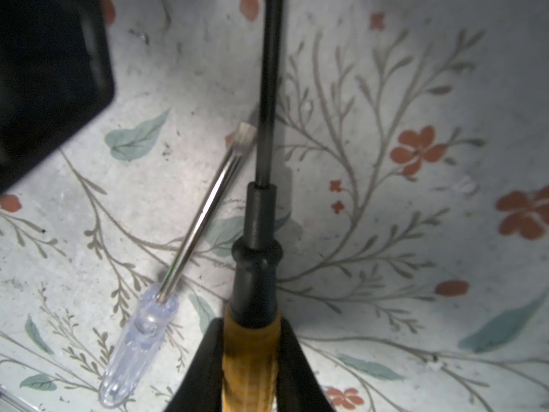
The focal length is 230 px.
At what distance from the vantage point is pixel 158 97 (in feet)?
0.217

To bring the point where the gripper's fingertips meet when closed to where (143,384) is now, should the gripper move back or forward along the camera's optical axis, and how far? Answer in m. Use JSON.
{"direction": "forward", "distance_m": 0.029}

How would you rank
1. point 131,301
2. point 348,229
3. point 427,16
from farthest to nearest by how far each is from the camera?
point 131,301, point 348,229, point 427,16

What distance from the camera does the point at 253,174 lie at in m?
0.073

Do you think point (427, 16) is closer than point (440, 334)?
Yes

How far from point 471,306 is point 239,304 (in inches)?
3.08

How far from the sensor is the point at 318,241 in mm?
81

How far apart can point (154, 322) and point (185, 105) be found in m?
0.080

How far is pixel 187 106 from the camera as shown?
67 mm

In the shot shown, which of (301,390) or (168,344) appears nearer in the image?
(301,390)

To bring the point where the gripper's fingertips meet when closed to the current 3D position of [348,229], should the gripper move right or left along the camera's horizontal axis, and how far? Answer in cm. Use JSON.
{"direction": "right", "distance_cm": 3.4}

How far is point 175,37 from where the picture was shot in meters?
0.060

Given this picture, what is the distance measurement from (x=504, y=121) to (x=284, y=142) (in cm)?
5.5

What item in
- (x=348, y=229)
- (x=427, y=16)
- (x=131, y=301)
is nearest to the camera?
(x=427, y=16)

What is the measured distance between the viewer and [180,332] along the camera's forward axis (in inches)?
4.10

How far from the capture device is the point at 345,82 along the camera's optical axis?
62 mm

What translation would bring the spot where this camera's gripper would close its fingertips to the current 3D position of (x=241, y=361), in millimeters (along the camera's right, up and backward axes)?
(-1, -1, 16)

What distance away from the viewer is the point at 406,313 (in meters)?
0.089

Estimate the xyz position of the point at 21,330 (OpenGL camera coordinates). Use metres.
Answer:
(-0.141, -0.065, -0.116)

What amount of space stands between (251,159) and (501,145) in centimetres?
6.6

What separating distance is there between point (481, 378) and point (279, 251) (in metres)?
0.093

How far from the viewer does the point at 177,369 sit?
4.52 inches

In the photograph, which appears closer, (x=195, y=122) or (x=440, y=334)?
(x=195, y=122)

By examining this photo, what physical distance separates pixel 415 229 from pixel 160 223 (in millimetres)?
86

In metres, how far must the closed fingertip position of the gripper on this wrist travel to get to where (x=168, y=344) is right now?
0.045

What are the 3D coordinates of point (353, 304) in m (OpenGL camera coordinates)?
(0.029, -0.034, -0.090)

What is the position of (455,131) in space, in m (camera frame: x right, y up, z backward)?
(0.047, 0.018, -0.065)
